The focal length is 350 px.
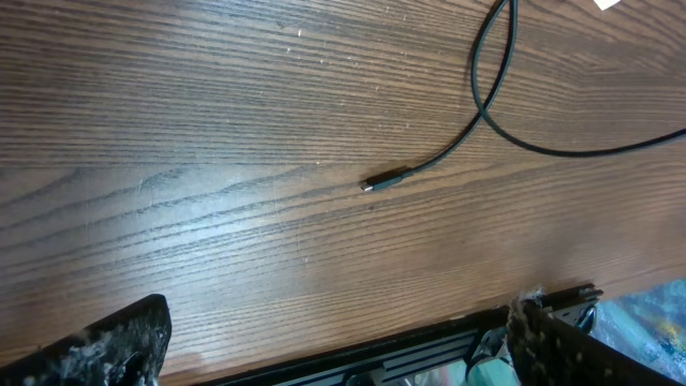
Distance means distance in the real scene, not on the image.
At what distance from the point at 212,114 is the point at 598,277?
592mm

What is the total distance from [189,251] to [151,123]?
87 mm

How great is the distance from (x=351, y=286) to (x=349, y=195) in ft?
0.317

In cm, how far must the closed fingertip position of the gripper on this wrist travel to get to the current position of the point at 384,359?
30.4

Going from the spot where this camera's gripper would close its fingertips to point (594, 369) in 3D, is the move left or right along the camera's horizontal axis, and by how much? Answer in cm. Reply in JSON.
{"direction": "right", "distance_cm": 4.8}

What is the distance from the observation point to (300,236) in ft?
0.844

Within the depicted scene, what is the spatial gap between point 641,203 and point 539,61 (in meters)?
0.328

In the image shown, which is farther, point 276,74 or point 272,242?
point 272,242

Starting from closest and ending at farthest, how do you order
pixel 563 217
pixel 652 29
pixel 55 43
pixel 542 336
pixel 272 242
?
pixel 542 336, pixel 55 43, pixel 272 242, pixel 652 29, pixel 563 217

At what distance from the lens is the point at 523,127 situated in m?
0.292

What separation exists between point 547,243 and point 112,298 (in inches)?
17.01

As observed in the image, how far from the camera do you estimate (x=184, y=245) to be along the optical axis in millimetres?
223

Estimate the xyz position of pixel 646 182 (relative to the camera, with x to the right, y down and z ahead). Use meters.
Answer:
(0.378, -0.014, 0.431)

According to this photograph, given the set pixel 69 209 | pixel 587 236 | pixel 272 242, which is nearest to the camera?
pixel 69 209

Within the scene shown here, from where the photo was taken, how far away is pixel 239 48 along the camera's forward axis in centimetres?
17.8

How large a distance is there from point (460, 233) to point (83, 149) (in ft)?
0.967

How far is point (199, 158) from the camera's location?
199 mm

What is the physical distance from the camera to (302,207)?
0.244 meters

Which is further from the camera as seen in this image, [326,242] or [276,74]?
[326,242]

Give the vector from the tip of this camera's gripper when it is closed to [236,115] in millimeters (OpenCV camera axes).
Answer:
(-59, -78, 99)

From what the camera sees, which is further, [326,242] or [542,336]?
[326,242]

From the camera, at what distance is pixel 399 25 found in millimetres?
205

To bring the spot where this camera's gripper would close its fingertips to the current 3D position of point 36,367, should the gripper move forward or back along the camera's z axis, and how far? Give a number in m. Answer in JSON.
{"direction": "back", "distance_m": 0.037}

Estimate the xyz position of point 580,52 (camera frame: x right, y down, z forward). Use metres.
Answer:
(0.187, -0.112, 0.273)

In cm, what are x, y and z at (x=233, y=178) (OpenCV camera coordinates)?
(-6.8, -0.9, 21.3)

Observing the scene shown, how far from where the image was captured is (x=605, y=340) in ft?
2.923

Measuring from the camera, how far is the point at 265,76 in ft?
0.624
